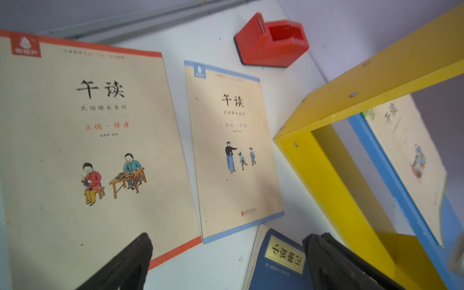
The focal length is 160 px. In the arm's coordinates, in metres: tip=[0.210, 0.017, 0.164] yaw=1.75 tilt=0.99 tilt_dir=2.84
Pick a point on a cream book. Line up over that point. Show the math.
Cream book: at (237, 181)
Spot straight below the gripper: (167, 227)
Gap right in the image: about 0.101 m
Gap up in the image: about 0.060 m
Image right, in the arm's axes = (cos(yaw), sin(yaw)) = (cos(1.75), sin(1.75)) = (-0.178, 0.984)
Image up, in the arm's axes = (-sin(yaw), cos(yaw)) = (-0.984, -0.178)
Move = gap right * image right + gap up * image up = 0.101 * (-0.178, 0.984) + 0.060 * (-0.984, -0.178) = (-0.077, 0.089) m
Goal = tip + move = (0.210, 0.017) + (-0.077, 0.089) = (0.133, 0.106) m
Length of the move = sqrt((-0.077)^2 + 0.089^2) = 0.118 m
Lined up already (within 0.02 m)? 0.118 >= 0.02, so no
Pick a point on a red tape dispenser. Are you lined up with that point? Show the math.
Red tape dispenser: at (269, 43)
Spot straight below the gripper: (167, 227)
Gap right in the image: about 0.125 m
Gap up in the image: about 0.292 m
Image right, in the arm's axes = (cos(yaw), sin(yaw)) = (cos(1.75), sin(1.75)) = (-0.178, 0.984)
Image up, in the arm's axes = (-sin(yaw), cos(yaw)) = (-0.984, -0.178)
Move = gap right * image right + gap up * image up = 0.125 * (-0.178, 0.984) + 0.292 * (-0.984, -0.178) = (-0.310, 0.071) m
Goal = tip + move = (0.210, 0.017) + (-0.310, 0.071) = (-0.100, 0.088) m
Length of the move = sqrt((-0.310)^2 + 0.071^2) = 0.318 m
Lined up (within 0.02 m)? 0.318 >= 0.02, so no
